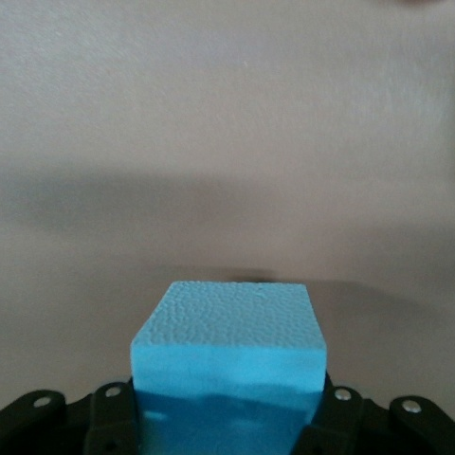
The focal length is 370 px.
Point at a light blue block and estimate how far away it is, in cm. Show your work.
Location: (228, 355)
Edge pixels: (132, 368), (325, 368)
Span in pixels = 325 - 132 = 193 px
Real span ≈ 5.9 cm
Distance from the camera = focal length * real span / span in pixels = 370 * 5.9 / 193 = 11.3 cm
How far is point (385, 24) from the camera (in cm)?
16.9
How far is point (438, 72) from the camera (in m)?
0.172
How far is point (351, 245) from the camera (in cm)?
19.4
